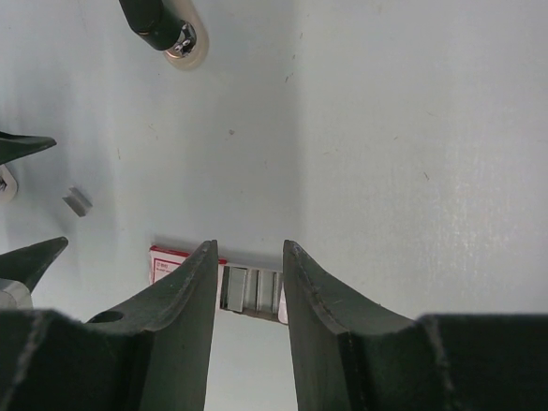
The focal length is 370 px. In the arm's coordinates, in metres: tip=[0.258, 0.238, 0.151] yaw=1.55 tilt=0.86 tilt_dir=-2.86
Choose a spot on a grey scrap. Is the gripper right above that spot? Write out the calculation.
Grey scrap: at (76, 200)
Where the gripper would land: (309, 217)
Error right in the picture ≈ -0.216 m
Error up in the picture ≈ 0.010 m
Picture right, in the arm's axes = (cos(yaw), sin(yaw)) = (cos(1.55), sin(1.55)) = (0.021, 1.000)
Picture up, in the arm's axes = (-sin(yaw), cos(yaw)) = (-1.000, 0.021)
Move = error right × picture right + error up × picture up = -0.216 × (0.021, 1.000) + 0.010 × (-1.000, 0.021) = (-0.015, -0.216) m
New position = tip + move = (0.258, 0.238) + (-0.015, -0.216) = (0.243, 0.022) m
Distance to move = √((-0.015)² + (-0.216)²) = 0.217 m
Lined up (within 0.02 m)? 0.217 ≥ 0.02, so no
